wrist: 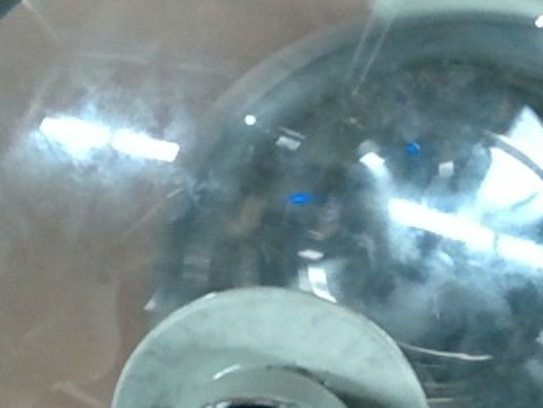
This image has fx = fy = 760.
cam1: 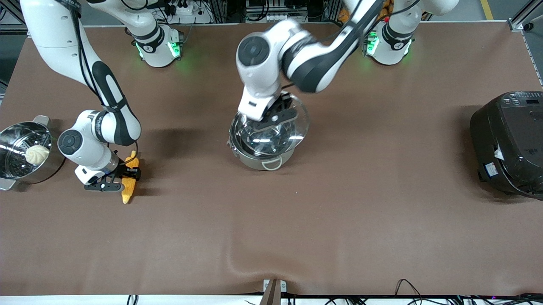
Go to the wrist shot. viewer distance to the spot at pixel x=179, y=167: 23.8 centimetres
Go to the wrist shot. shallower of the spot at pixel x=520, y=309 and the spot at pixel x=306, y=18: the spot at pixel x=520, y=309
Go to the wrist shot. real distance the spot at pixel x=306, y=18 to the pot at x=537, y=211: 18.5 centimetres
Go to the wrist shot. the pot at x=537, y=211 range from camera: 23.8 centimetres
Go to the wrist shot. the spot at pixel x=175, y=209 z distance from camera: 24.4 centimetres
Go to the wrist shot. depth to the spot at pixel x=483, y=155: 23.9 centimetres
